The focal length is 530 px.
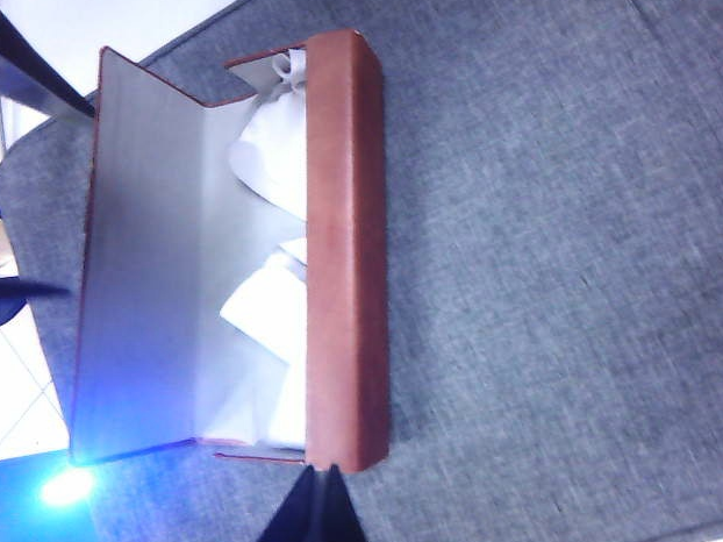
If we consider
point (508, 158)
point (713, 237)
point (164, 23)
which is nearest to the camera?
point (713, 237)

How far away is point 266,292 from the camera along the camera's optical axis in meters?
0.21

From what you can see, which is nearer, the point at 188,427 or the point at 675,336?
the point at 675,336

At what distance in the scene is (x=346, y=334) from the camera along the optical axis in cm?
18.1

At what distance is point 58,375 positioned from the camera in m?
0.27

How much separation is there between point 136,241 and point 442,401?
13.6 centimetres

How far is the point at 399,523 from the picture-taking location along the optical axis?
209 mm

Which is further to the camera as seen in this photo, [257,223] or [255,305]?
[257,223]

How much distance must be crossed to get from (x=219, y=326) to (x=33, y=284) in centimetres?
11.4

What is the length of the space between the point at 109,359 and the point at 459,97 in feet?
0.55

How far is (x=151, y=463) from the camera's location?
249 mm

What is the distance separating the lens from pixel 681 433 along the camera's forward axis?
0.18 m

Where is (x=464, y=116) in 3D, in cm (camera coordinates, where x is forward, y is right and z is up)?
(21.0, 4.1, 6.1)

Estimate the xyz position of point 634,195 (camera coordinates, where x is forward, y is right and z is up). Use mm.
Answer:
(185, 96, 26)

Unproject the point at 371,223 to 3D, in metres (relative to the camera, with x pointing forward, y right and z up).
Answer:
(0.198, 0.004, 0.018)

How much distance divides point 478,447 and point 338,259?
0.09 m

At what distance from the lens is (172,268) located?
0.23 metres

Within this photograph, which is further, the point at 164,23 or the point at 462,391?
the point at 164,23

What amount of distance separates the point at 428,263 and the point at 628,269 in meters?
0.07

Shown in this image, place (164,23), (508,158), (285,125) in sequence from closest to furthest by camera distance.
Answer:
(508,158) < (285,125) < (164,23)

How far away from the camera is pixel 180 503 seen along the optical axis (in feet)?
0.80

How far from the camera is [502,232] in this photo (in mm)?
200

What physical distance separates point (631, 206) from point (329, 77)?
0.387ft
